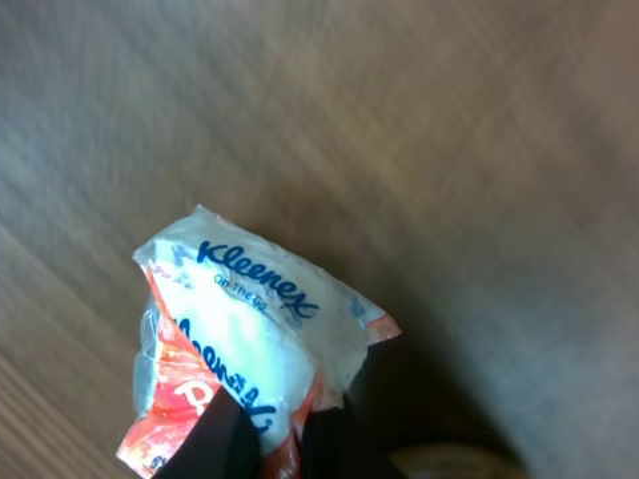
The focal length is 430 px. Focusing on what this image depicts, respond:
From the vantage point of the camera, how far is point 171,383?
0.100 m

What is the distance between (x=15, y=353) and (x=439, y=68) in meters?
0.153

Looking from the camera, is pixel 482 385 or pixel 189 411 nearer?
pixel 189 411

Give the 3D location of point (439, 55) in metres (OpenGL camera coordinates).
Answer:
(0.028, 0.043, -0.104)

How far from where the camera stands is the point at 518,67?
4.11 inches

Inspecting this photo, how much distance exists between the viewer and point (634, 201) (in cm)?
11.4

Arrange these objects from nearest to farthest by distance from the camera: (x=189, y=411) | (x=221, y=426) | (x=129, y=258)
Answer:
(x=221, y=426)
(x=189, y=411)
(x=129, y=258)

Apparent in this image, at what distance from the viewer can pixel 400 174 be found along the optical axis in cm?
11.3

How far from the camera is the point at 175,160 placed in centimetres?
11.2

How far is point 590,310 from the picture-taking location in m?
0.123

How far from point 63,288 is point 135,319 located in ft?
0.079

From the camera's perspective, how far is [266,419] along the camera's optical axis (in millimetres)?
72

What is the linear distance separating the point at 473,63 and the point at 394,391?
9.3 centimetres

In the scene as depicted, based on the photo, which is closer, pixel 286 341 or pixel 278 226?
pixel 286 341

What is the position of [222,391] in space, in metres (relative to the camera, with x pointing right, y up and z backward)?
(-0.018, -0.029, -0.080)

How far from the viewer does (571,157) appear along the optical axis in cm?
11.1

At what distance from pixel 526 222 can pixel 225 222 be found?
77mm

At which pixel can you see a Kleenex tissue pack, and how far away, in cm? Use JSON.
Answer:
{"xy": [248, 338], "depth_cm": 7.6}
